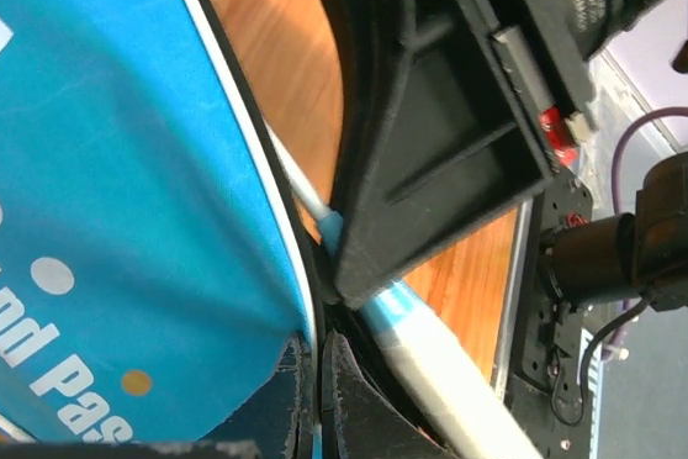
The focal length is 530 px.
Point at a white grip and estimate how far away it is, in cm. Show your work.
Pixel: (438, 373)
Endpoints: (430, 421), (486, 380)
Size in the image = sqrt((486 - 430)^2 + (421 - 380)^2) = 69 px
Real size ≈ 2.6 cm
Distance from the camera = focal length * real size / size in the image = 530 * 2.6 / 69 = 20.0 cm
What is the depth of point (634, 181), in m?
0.557
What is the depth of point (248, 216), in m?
0.132
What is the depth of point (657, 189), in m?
0.344
